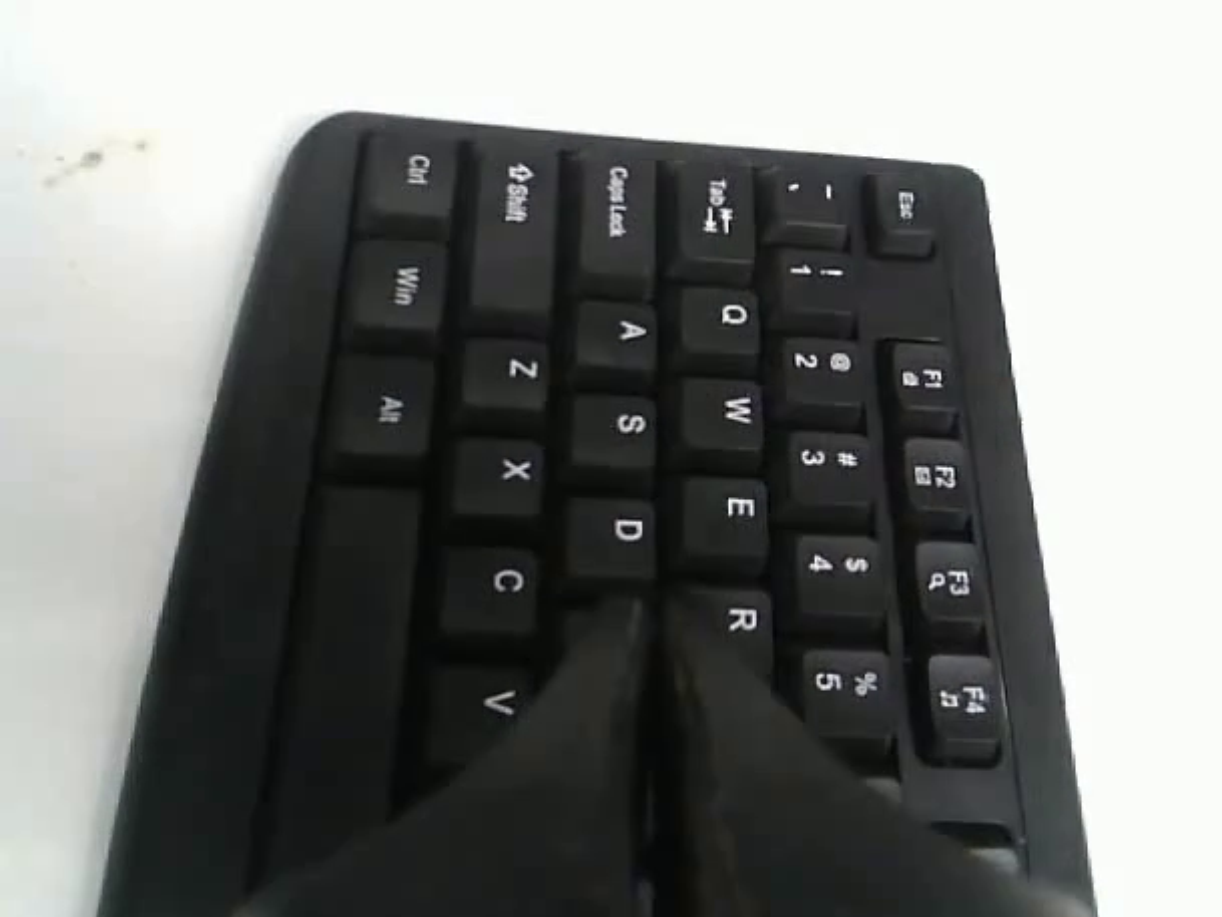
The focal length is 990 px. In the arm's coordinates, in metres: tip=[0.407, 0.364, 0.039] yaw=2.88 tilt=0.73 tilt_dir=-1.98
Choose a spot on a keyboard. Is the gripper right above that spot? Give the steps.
Keyboard: at (546, 372)
Spot straight below the gripper: (616, 738)
Gap right in the image ~ -0.013 m
Gap up in the image ~ 0.061 m
Image right, in the arm's axes = (cos(yaw), sin(yaw)) = (cos(2.88), sin(2.88)) = (-0.966, 0.259)
Image up, in the arm's axes = (-sin(yaw), cos(yaw)) = (-0.259, -0.966)
Move = gap right * image right + gap up * image up = -0.013 * (-0.966, 0.259) + 0.061 * (-0.259, -0.966) = (-0.003, -0.062) m
Goal = tip + move = (0.407, 0.364) + (-0.003, -0.062) = (0.404, 0.302) m
Distance to move = sqrt((-0.003)**2 + (-0.062)**2) = 0.062 m
Lined up (within 0.02 m)? 0.062 >= 0.02, so no
